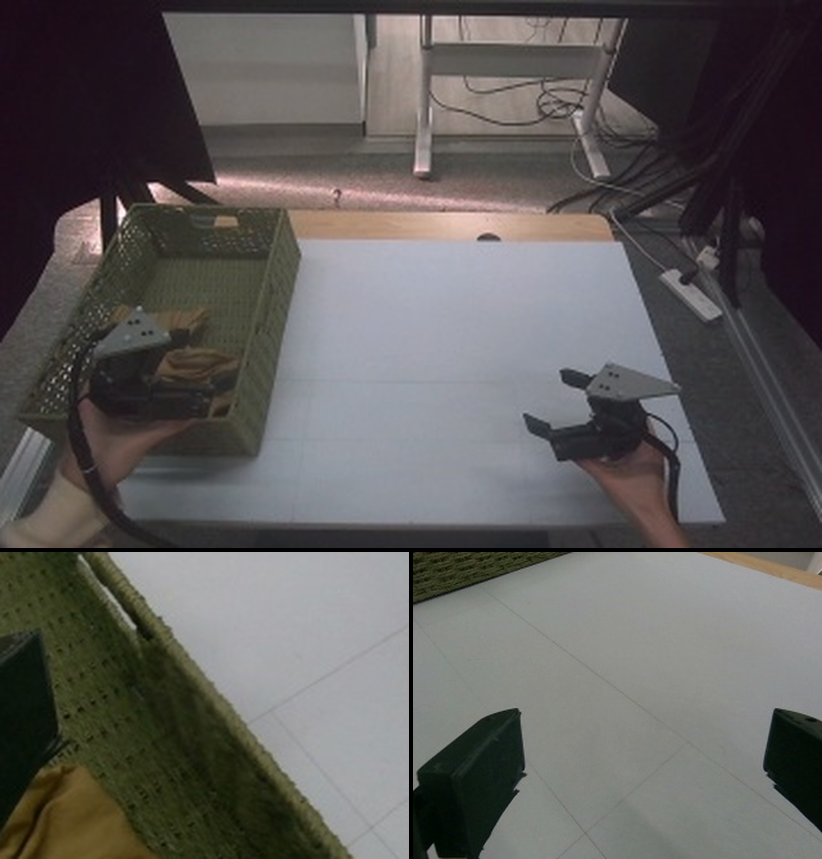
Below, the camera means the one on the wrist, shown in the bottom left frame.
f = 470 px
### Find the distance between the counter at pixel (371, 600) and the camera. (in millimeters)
About 345 mm.

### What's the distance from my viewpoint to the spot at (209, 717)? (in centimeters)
17.4 cm from the camera.

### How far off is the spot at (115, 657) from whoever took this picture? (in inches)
It's about 12.0 in away.

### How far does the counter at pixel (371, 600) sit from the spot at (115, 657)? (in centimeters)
About 19.2 cm.

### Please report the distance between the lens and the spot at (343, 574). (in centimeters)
Approximately 35.9 cm.

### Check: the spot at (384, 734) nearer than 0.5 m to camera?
yes

